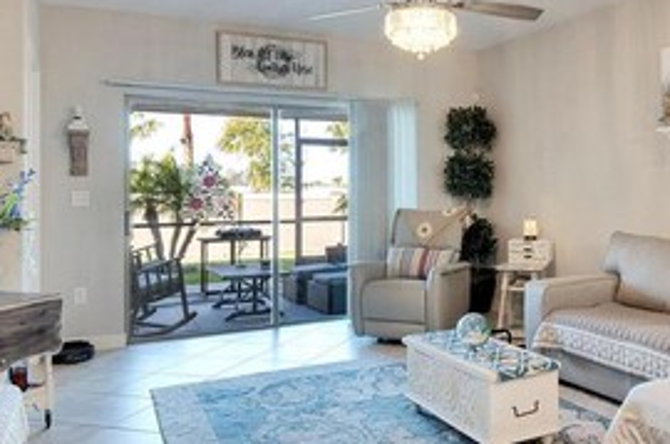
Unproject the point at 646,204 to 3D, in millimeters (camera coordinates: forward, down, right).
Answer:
(4409, -127, 2295)

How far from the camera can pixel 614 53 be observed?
15.2 feet

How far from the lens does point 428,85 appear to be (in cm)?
617

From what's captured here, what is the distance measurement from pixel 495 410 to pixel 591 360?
1.09 meters

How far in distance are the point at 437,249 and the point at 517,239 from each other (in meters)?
0.80

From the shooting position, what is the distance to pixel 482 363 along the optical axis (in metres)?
3.04

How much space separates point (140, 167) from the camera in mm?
5682

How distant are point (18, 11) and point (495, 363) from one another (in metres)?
3.23

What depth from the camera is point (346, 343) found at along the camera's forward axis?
5389 millimetres

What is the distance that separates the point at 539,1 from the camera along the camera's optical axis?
4550mm

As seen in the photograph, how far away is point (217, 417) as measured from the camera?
148 inches

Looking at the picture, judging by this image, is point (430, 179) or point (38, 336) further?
point (430, 179)

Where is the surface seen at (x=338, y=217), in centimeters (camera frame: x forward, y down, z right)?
(628, -6, 10)

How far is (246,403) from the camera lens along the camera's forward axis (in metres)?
3.98

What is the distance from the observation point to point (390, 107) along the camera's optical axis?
6196 millimetres

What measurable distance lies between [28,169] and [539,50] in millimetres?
3999

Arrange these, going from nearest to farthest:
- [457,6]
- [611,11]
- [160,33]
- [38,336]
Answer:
[457,6]
[38,336]
[611,11]
[160,33]

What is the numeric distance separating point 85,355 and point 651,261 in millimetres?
4103

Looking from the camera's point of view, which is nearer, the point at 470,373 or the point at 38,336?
the point at 470,373

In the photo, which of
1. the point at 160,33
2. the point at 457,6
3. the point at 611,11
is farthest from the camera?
the point at 160,33

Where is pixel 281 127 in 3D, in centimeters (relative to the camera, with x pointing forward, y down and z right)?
(605, -88, -43)

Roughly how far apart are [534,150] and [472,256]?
1160mm

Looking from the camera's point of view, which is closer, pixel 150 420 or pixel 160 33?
pixel 150 420
